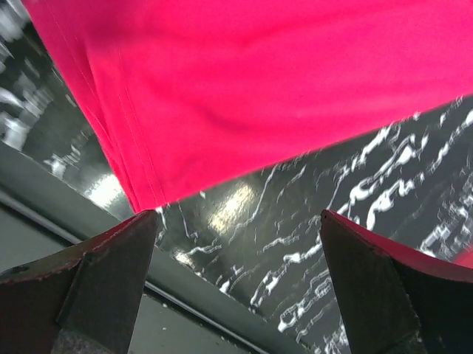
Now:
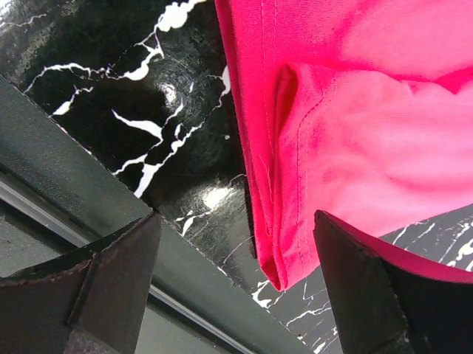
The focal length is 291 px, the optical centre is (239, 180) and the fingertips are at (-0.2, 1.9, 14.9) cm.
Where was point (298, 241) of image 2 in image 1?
[145, 174]
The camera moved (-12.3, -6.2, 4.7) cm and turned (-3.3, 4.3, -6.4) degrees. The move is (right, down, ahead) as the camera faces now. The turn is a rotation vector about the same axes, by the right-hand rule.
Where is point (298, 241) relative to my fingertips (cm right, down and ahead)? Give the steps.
In image 1: (145, 174)
Lens distortion: small
Without the rotation = (145, 174) rotated by (3.3, -4.3, 6.4) degrees = (122, 145)
Disparity in x = 122 - 298 = -176 px
Pixels from centre = 122 - 239 = -117 px
Depth = (focal length × move right - pixels from centre × move ahead) / disparity = (291 × (-12.3) - (-117) × 4.7) / (-176) = (-3579.3 - (-549.9)) / (-176) = -3029.4 / (-176) = 17.2 cm
Right of the camera = (x - centre x) × depth / focal length = (298 - 239) × 17.2 / 291 = 3.5 cm
Down from the camera = (y - centre y) × depth / focal length = (241 - 180) × 17.2 / 291 = 3.6 cm
Offset = (right, down, depth) - fingertips = (3.5, 3.6, 17.2) - (-0.2, 1.9, 14.9) = (3.7, 1.7, 2.3) cm
Between the fingers? no
